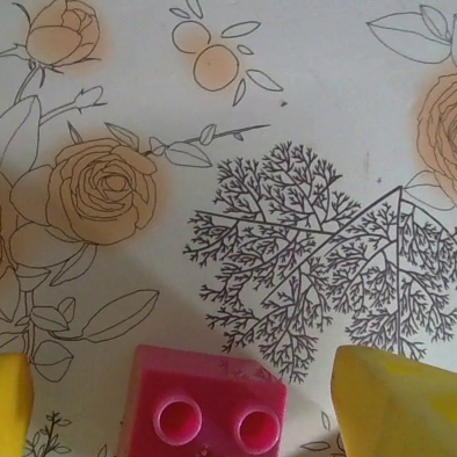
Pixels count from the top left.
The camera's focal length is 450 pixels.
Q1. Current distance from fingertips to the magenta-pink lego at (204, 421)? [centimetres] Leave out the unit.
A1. 1.0

